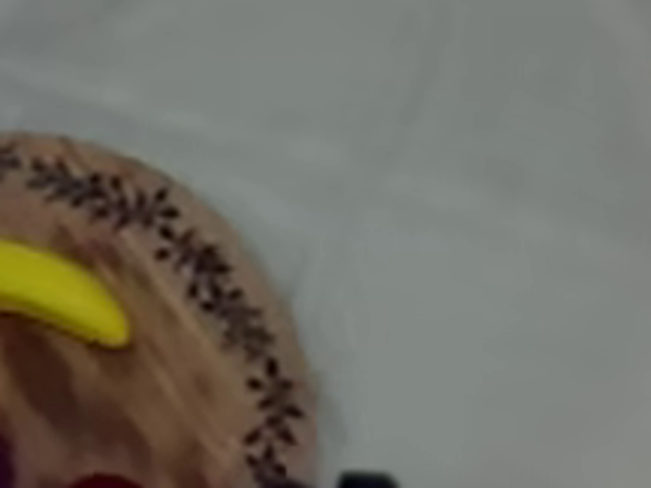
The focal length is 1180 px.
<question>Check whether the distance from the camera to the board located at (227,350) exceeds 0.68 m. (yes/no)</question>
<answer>no</answer>
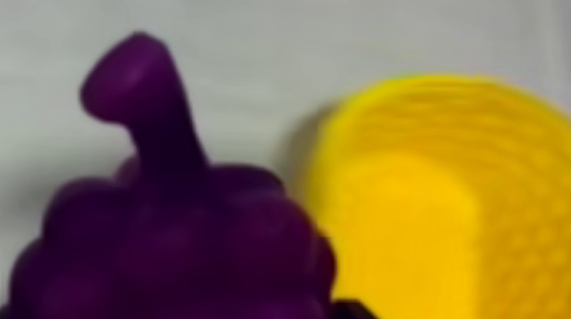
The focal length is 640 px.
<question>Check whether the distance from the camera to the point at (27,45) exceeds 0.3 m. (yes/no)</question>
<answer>yes</answer>
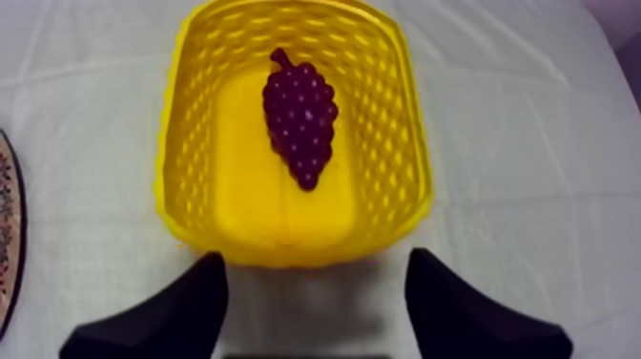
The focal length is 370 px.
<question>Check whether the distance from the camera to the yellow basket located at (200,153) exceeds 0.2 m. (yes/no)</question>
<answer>yes</answer>
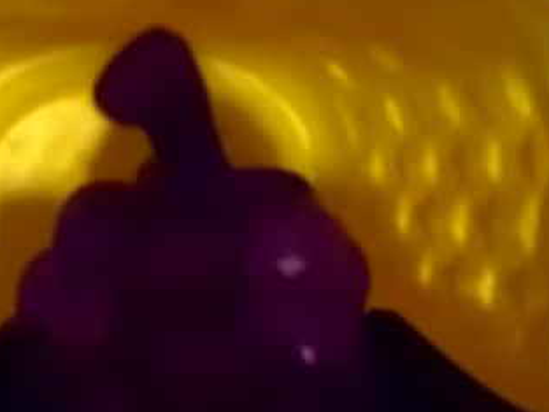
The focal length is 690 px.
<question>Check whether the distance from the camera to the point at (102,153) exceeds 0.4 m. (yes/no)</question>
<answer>no</answer>
